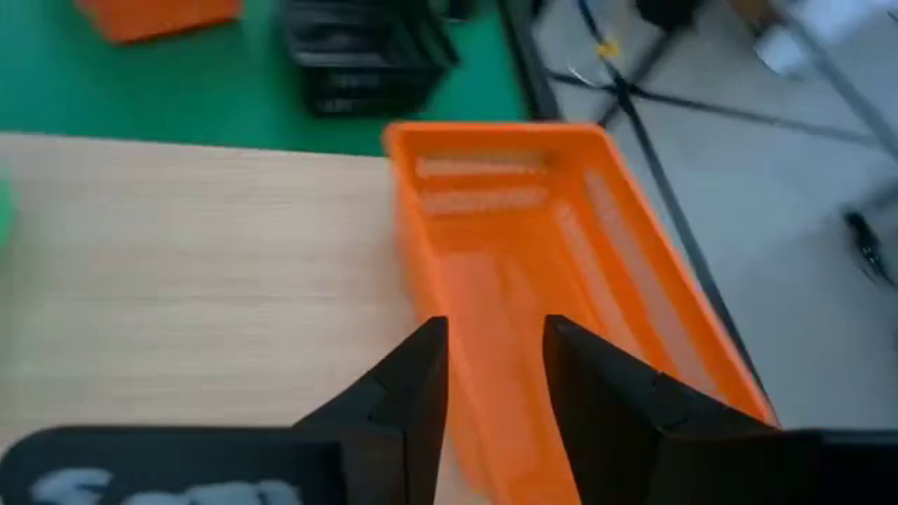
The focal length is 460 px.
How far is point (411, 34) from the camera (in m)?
0.345
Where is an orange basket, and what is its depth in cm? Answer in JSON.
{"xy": [135, 25], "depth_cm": 29.0}
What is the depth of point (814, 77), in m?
2.600
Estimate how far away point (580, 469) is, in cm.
8.3
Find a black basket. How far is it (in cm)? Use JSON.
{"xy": [357, 30], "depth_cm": 37.2}
